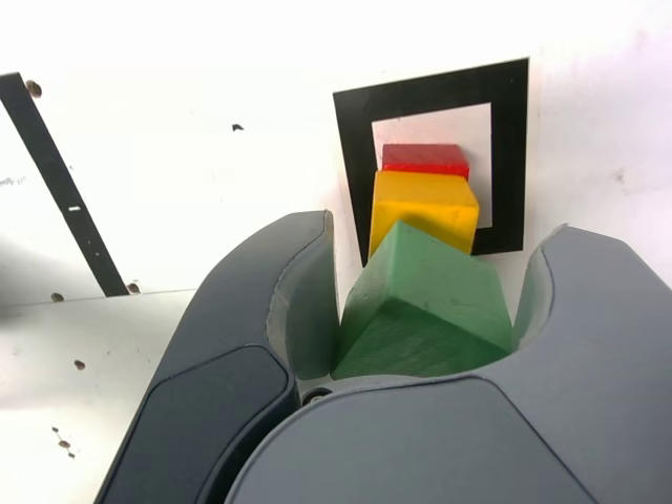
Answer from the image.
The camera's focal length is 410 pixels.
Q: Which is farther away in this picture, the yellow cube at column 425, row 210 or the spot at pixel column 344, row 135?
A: spot at pixel column 344, row 135
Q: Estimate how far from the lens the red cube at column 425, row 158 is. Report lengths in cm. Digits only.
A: 19.8
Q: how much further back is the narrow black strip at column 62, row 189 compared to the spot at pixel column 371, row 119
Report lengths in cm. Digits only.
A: 4.0
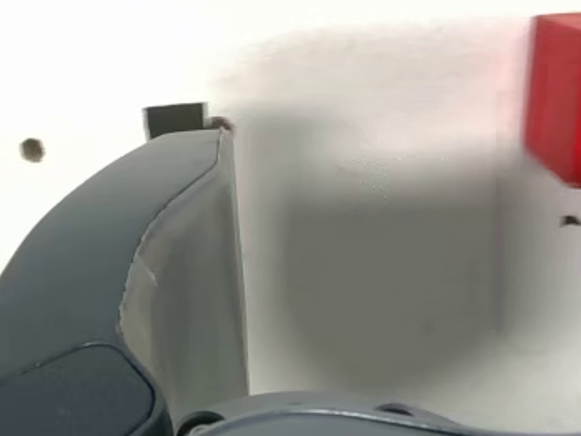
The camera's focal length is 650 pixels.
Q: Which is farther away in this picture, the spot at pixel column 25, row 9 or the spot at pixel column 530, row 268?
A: spot at pixel column 530, row 268
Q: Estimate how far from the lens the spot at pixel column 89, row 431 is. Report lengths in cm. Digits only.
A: 6.5
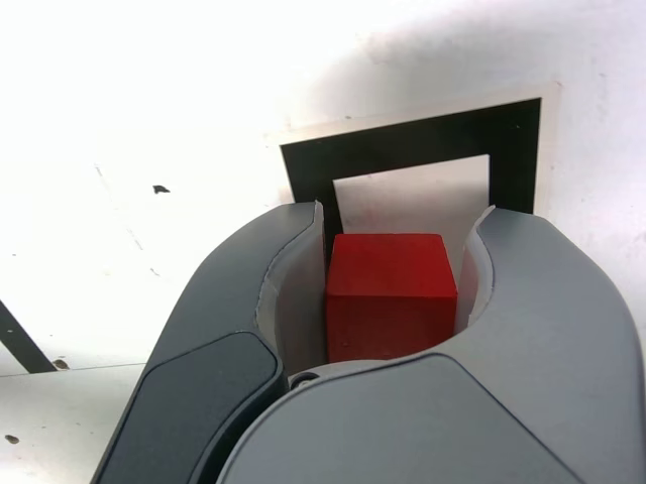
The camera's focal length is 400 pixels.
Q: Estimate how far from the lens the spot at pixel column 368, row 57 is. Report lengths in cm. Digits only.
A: 13.8
